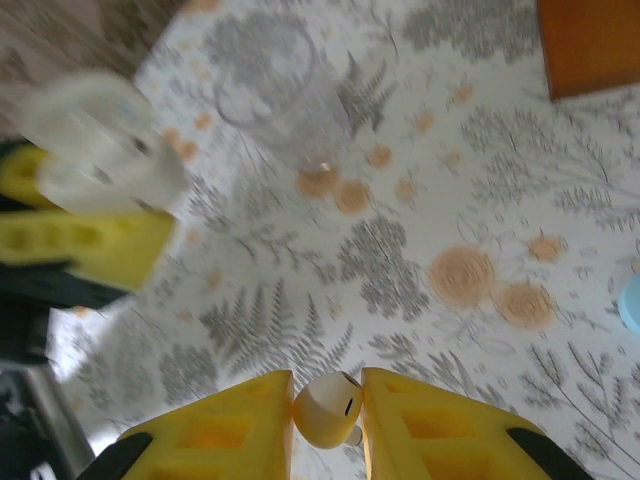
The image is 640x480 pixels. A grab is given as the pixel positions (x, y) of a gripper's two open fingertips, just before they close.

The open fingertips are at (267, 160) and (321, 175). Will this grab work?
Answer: No

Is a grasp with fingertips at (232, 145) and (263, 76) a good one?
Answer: No

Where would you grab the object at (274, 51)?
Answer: [[270, 154], [324, 50]]

